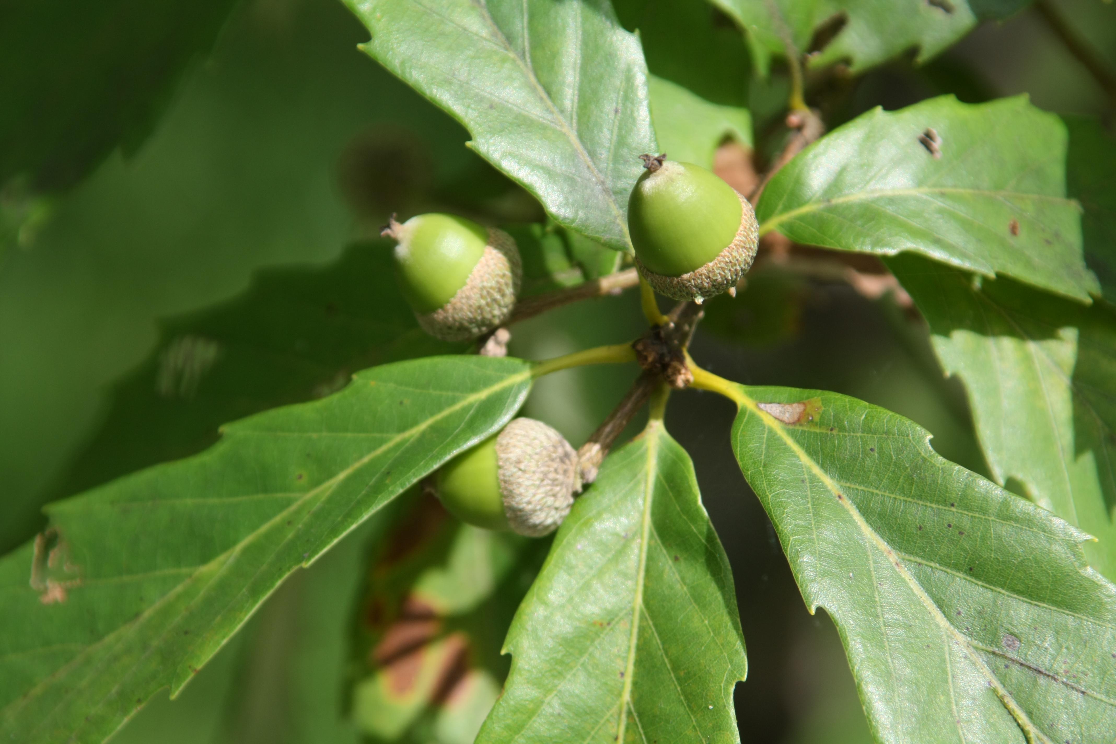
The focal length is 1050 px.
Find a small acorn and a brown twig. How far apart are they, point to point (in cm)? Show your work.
Small acorn: pixel (690, 230), depth ≈ 12.0 cm
Brown twig: pixel (655, 372), depth ≈ 13.7 cm
Offset across the image ≈ 1.6 cm
Depth offset = 13.7 - 12.0 = 1.7 cm
Distance = sqrt(offset across the image^2 + depth offset^2) = sqrt(1.6^2 + 1.7^2) = 2.3 cm
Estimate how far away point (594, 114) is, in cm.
13.3
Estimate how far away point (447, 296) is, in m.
0.135
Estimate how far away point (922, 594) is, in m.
0.119
